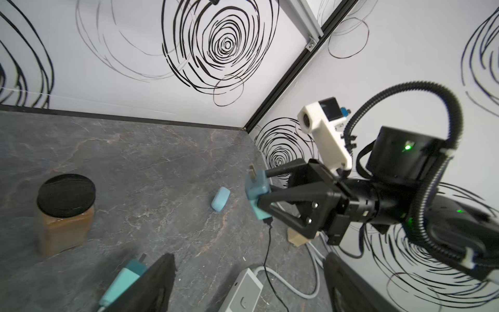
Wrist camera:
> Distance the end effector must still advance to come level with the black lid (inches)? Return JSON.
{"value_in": 2.8}
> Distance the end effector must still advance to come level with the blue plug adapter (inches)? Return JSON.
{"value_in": 4.4}
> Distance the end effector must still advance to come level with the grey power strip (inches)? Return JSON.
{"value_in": 4.2}
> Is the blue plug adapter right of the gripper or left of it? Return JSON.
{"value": "right"}
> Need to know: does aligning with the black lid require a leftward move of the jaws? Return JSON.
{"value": true}
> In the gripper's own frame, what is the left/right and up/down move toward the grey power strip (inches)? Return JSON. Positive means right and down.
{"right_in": -0.3, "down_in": 9.7}
